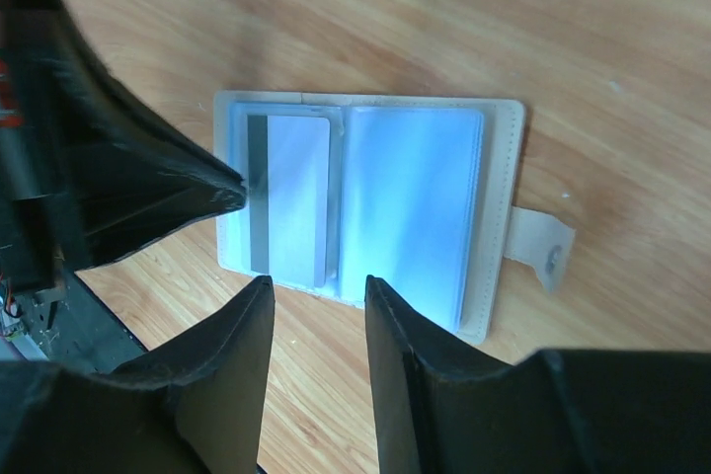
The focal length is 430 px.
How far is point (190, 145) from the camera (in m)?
0.188
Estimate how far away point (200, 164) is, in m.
0.187
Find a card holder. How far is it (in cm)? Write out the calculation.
Position in the image: (379, 173)
Edge pixels: (235, 213), (561, 223)
Apparent size = √((561 - 235)² + (223 - 213)²) = 326 px
True size ≈ 15.9 cm
Depth = focal length · true size / apparent size = 430 · 15.9 / 326 = 21.0 cm
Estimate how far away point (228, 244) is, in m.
0.259
